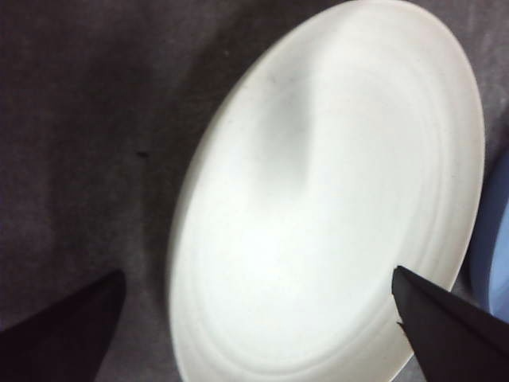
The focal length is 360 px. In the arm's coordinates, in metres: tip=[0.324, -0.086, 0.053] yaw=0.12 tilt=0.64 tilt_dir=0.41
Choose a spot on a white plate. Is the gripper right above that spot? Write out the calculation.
White plate: at (317, 207)
Going straight down, the gripper lands at: (221, 253)
Gap right in the image ≈ 0.057 m
Gap up in the image ≈ 0.011 m
Image right, in the arm's axes = (cos(yaw), sin(yaw)) = (cos(0.12), sin(0.12)) = (0.993, 0.120)
Image up, in the arm's axes = (-sin(yaw), cos(yaw)) = (-0.120, 0.993)
Move = gap right · image right + gap up · image up = 0.057 · (0.993, 0.120) + 0.011 · (-0.120, 0.993) = (0.055, 0.018) m
Target = tip + move = (0.324, -0.086) + (0.055, 0.018) = (0.379, -0.068) m
Length of the move = √(0.055² + 0.018²) = 0.058 m
Lined up (within 0.02 m)? 0.058 ≥ 0.02, so no
